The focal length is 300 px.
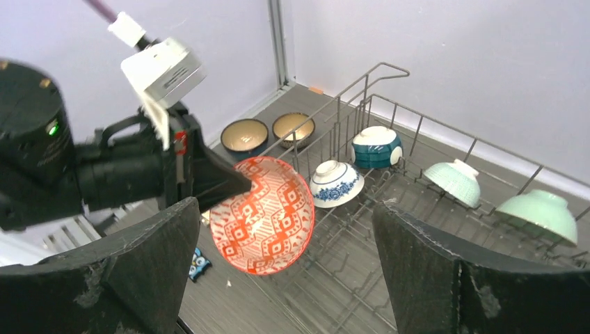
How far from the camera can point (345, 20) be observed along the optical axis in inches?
30.60

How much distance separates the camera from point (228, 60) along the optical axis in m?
0.86

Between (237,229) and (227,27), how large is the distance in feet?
2.15

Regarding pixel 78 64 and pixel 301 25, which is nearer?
pixel 78 64

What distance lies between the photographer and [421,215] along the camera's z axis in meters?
0.64

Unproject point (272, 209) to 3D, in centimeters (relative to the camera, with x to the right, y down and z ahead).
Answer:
(-2.2, 4.5, 34.8)

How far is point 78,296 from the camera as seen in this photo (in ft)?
0.21

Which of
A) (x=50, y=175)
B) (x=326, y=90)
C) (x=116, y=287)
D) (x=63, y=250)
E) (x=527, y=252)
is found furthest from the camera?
(x=326, y=90)

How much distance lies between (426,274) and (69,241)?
2.656ft

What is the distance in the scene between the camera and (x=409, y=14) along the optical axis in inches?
26.18

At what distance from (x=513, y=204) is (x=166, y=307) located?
57.9 centimetres

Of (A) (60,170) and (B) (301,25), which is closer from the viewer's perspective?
(A) (60,170)

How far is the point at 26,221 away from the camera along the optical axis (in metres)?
0.21

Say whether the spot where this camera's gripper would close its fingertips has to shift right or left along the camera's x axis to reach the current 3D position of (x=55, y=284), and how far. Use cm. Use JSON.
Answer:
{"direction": "left", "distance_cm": 4.3}

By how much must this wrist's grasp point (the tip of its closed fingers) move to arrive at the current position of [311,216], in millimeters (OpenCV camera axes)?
(23, 28, 154)

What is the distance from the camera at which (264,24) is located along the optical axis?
893 millimetres

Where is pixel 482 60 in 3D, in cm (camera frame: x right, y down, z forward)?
(40.1, -23.0, 62.5)

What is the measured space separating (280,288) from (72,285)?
0.54 meters

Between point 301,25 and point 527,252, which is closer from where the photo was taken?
point 527,252

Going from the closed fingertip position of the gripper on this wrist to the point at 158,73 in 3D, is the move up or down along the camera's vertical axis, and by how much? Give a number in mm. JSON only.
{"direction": "up", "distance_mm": 82}

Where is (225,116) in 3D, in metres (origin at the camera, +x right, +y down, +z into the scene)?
(-0.208, -0.170, 0.946)

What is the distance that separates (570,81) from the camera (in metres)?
0.55

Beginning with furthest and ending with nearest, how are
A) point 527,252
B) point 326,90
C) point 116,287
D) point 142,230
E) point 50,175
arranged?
point 326,90
point 527,252
point 50,175
point 142,230
point 116,287

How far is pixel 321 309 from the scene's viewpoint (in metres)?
0.54

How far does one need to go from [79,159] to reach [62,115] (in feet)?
0.18

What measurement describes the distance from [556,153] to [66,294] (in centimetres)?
84.7

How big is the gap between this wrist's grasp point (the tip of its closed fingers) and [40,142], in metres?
0.14
